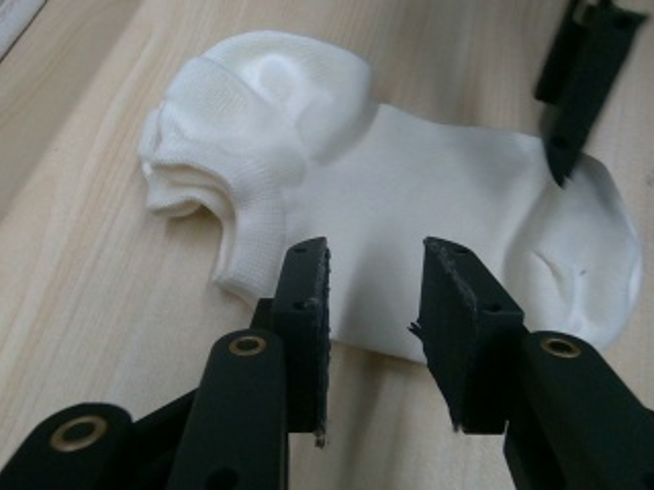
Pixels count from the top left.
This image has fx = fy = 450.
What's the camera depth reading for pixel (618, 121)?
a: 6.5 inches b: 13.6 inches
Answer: a
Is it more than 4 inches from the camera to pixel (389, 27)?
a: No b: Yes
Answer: b
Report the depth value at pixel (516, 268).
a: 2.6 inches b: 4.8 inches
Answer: b
